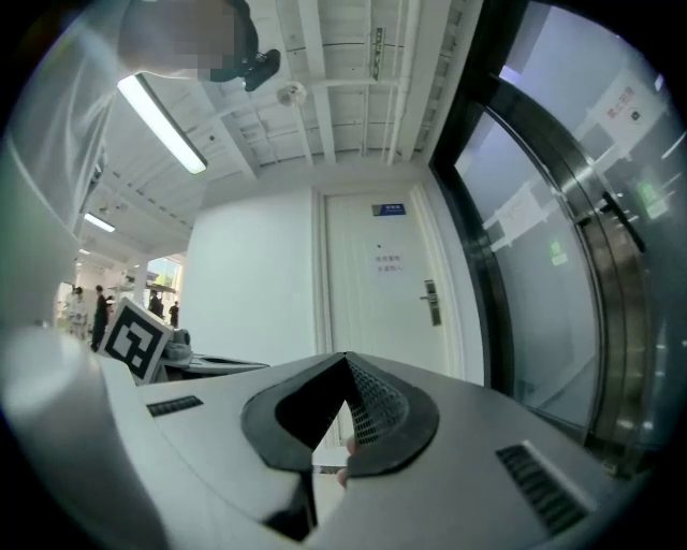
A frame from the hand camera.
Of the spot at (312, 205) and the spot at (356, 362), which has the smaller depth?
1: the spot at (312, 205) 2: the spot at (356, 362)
2
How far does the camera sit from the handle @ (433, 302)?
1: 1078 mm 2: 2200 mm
1
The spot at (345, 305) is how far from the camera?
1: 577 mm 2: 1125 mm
2
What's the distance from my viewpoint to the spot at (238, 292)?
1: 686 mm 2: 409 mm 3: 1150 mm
3
